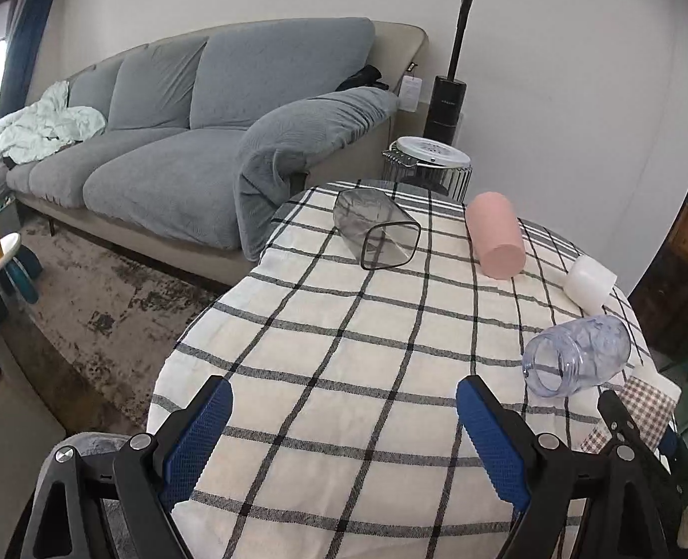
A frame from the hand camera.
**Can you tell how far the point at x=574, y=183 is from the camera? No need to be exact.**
About 42 inches

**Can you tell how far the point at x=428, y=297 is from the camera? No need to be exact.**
About 12 inches

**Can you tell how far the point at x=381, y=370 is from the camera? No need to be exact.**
About 9 inches

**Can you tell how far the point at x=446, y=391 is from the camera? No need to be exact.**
About 9 inches

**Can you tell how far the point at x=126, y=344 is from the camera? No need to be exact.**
About 29 inches

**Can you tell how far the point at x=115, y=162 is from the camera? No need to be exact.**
About 30 inches

